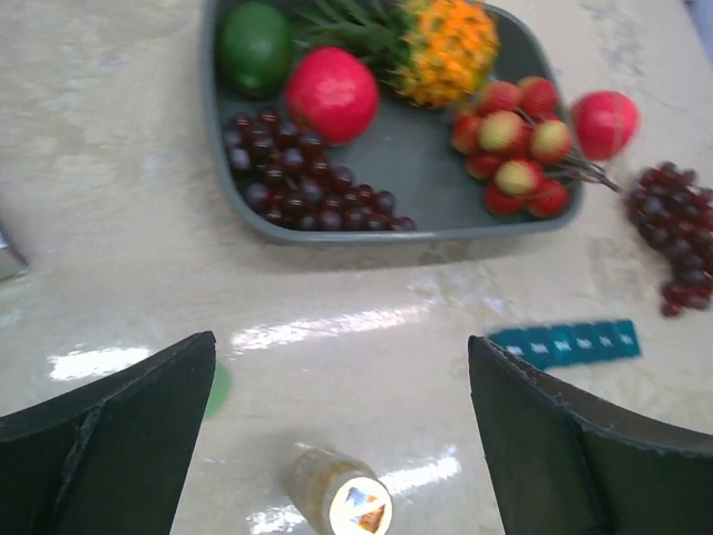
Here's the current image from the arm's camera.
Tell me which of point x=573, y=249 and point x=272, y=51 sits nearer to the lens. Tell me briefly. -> Point x=272, y=51.
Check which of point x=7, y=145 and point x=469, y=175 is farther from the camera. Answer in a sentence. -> It would be point x=469, y=175.
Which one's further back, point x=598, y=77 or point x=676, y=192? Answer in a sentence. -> Point x=598, y=77, it's more distant.
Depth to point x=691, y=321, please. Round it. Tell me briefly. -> Looks like 20 in.
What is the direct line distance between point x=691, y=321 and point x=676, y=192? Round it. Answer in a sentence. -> It comes to 6 in.
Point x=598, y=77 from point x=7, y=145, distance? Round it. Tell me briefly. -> Approximately 26 in.
